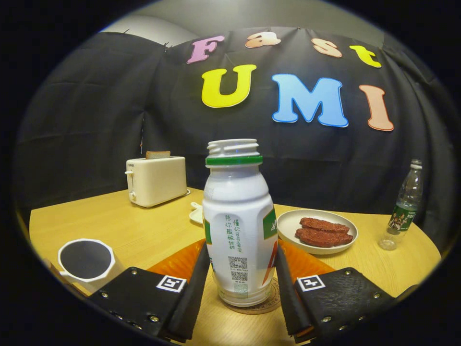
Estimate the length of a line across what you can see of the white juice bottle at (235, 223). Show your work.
Actual span ~ 4.7 cm
Endpoints: (204, 227), (276, 218)
Apparent span = sqrt((276 - 204)**2 + (227 - 218)**2) = 73 px
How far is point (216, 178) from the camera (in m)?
0.09
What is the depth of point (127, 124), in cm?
74.1
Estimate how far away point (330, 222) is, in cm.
32.4
